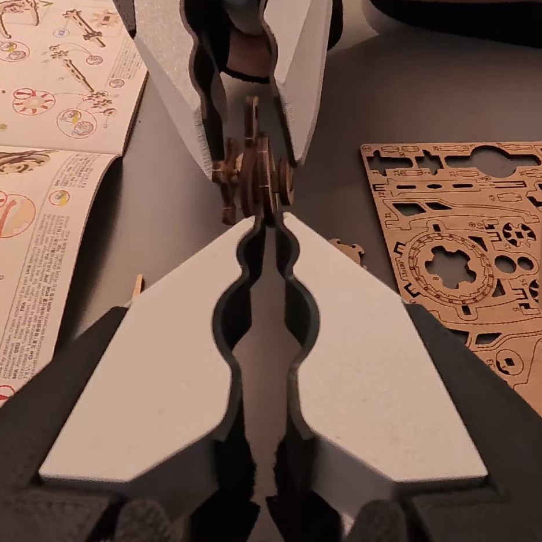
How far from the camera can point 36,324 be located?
182mm

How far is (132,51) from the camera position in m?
0.29

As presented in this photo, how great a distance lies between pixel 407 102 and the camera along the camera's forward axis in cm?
28.3

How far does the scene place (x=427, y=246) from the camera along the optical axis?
0.726 feet

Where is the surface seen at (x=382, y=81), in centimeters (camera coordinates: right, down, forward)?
(7.2, -12.1, 29.3)

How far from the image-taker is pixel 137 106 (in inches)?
10.47

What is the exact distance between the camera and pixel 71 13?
0.31m

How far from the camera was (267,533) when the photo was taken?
15.7cm

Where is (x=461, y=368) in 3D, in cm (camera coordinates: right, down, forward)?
(3.4, 1.7, 8.1)

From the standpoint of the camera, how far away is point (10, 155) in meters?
0.22

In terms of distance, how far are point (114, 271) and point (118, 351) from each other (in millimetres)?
129

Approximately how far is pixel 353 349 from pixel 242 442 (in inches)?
3.91

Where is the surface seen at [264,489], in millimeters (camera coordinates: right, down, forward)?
(-2, 76, 164)

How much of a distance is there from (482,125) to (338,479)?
26.4 cm

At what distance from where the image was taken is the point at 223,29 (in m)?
0.21
